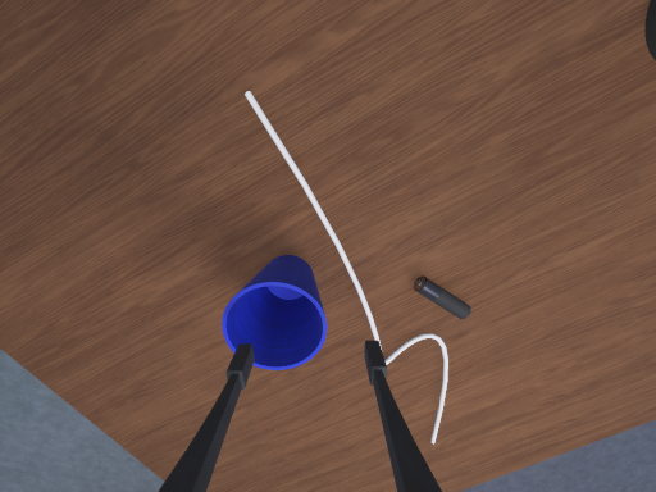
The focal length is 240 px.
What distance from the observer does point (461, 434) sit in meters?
0.34

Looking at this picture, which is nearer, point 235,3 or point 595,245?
point 235,3

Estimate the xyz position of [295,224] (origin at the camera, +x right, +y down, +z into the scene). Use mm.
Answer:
(-32, -21, 235)

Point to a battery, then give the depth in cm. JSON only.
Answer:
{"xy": [442, 297], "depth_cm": 24.7}

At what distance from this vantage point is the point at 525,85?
205mm

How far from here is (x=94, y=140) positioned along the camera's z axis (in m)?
0.21

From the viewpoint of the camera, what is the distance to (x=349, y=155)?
217 mm

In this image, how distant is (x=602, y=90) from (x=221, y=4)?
328 mm

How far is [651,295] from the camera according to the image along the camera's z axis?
27.7cm

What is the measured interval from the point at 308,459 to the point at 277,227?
34.4cm

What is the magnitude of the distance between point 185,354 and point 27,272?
17.4cm

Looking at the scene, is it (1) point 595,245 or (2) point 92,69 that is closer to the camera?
(2) point 92,69

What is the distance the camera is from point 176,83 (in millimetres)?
195

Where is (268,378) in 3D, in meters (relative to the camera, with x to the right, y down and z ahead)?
(-0.074, 0.164, 0.294)

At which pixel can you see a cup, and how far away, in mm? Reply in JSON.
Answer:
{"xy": [278, 315], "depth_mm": 232}

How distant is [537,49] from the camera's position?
19.7 centimetres

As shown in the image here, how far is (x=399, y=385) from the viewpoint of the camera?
30.5cm

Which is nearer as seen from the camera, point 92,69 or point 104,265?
point 92,69

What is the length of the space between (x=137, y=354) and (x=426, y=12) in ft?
1.44
